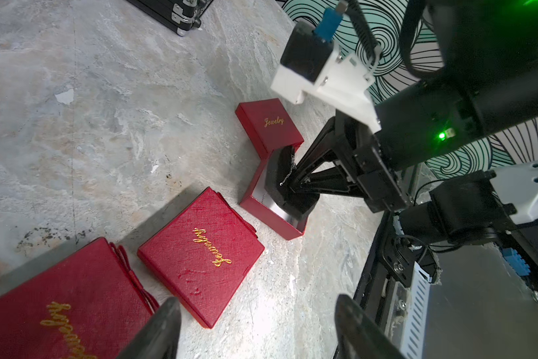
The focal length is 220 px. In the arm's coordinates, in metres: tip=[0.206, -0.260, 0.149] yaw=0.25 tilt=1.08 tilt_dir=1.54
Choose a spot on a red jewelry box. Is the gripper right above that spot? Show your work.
Red jewelry box: pixel (201, 254)
Where the gripper would land: (195, 310)
Gap right in the picture ~ -0.001 m
Gap up in the picture ~ 0.041 m
Picture right, in the arm's axes = (cos(yaw), sin(yaw)) = (cos(0.25), sin(0.25)) = (0.969, 0.247)
Picture up, in the arm's axes = (-sin(yaw), cos(yaw)) = (-0.247, 0.969)
Move = gap right * picture right + gap up * picture up = -0.001 * (0.969, 0.247) + 0.041 * (-0.247, 0.969) = (-0.011, 0.039) m
Goal = tip + move = (0.206, -0.260) + (-0.011, 0.039) = (0.195, -0.221) m
Distance to move = sqrt((-0.011)**2 + 0.039**2) = 0.041 m
Lined up (within 0.02 m)? 0.041 >= 0.02, so no
